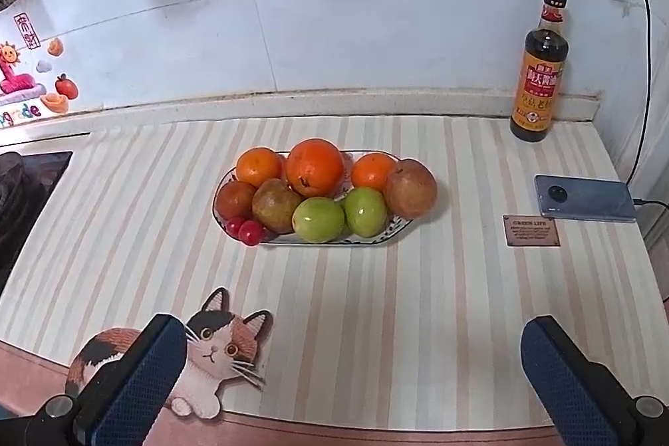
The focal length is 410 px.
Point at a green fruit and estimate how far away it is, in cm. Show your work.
Position in the image: (320, 216)
Endpoints: (292, 220), (344, 220)
Span in pixels = 344 - 292 = 52 px
Physical span ~ 5.9 cm
Depth = focal length * physical span / span in pixels = 410 * 5.9 / 52 = 46.5 cm
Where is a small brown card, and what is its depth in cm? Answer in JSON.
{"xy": [538, 231], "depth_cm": 49.8}
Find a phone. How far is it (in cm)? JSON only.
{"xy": [574, 198], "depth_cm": 51.9}
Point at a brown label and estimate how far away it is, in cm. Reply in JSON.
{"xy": [538, 87], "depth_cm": 52.6}
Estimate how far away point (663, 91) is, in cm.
44.3
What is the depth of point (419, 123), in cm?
64.6
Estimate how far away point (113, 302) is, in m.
0.48
